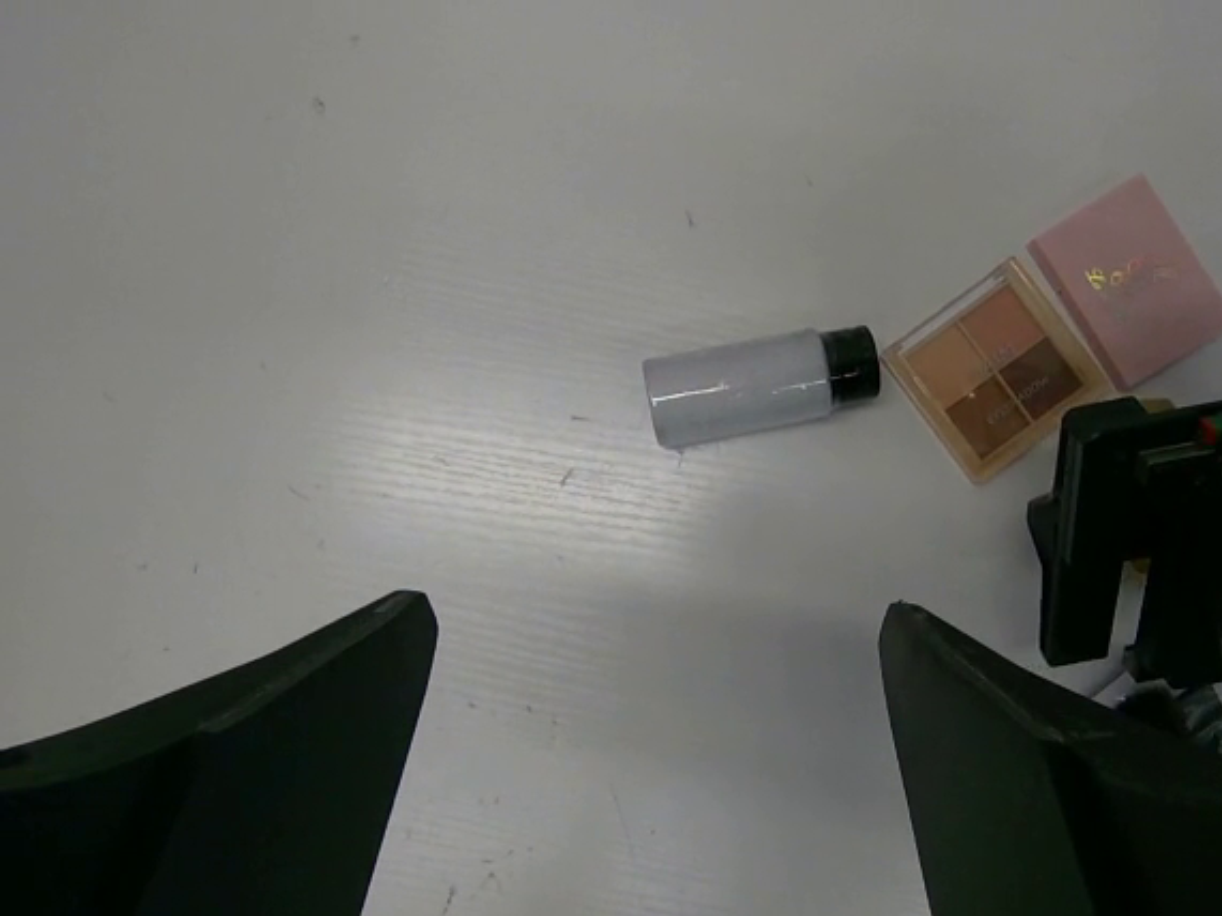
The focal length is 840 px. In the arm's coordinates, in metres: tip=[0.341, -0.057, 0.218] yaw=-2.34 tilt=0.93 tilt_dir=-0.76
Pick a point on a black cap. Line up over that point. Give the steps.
Black cap: pixel (852, 362)
Going straight down, the gripper lands at: (676, 585)
Gap right in the image ≈ 0.068 m
Gap up in the image ≈ 0.087 m
Image right, in the arm's axes = (cos(yaw), sin(yaw)) = (cos(-2.34), sin(-2.34)) = (-0.696, -0.718)
Image up, in the arm's axes = (-sin(yaw), cos(yaw)) = (0.718, -0.696)
Move = gap right · image right + gap up · image up = 0.068 · (-0.696, -0.718) + 0.087 · (0.718, -0.696) = (0.015, -0.109) m
Goal = tip + move = (0.341, -0.057) + (0.015, -0.109) = (0.356, -0.166) m
Length of the move = √(0.015² + (-0.109)²) = 0.110 m
Lined up already (within 0.02 m)? 0.110 ≥ 0.02, so no
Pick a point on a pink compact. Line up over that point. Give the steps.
Pink compact: pixel (1120, 266)
Going straight down, the gripper lands at: (676, 585)
Gap right in the image ≈ 0.180 m
Gap up in the image ≈ 0.131 m
Image right, in the arm's axes = (cos(yaw), sin(yaw)) = (cos(-2.34), sin(-2.34)) = (-0.696, -0.718)
Image up, in the arm's axes = (-sin(yaw), cos(yaw)) = (0.718, -0.696)
Move = gap right · image right + gap up · image up = 0.180 · (-0.696, -0.718) + 0.131 · (0.718, -0.696) = (-0.031, -0.220) m
Goal = tip + move = (0.341, -0.057) + (-0.031, -0.220) = (0.310, -0.277) m
Length of the move = √((-0.031)² + (-0.220)²) = 0.222 m
Lined up already (within 0.02 m)? 0.222 ≥ 0.02, so no
